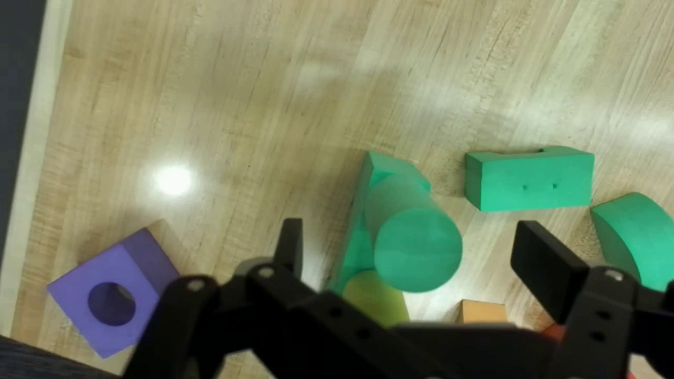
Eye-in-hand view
How far does the point at (363, 120) lie from the point of view of this shot?
[a] 302 mm [b] 572 mm
a
Work out which of the point at (156, 29) and the point at (372, 303) is closer to the camera.
[a] the point at (372, 303) [b] the point at (156, 29)
a
Let me know the depth of the point at (628, 255).
[a] 604 mm [b] 280 mm
b
How far off is the point at (328, 151) from whoever took this picture?
[a] 309 mm [b] 1066 mm [c] 574 mm [d] 167 mm
a
How far is the point at (156, 29) located from the point at (497, 115)?
[a] 184 mm [b] 267 mm [c] 389 mm [d] 126 mm
b
How far does the point at (497, 115) lie from the point of view of this shot?
[a] 295 mm [b] 445 mm
a
How far away does the point at (354, 75) sit from the point where this was shot?
[a] 294 mm [b] 587 mm
a
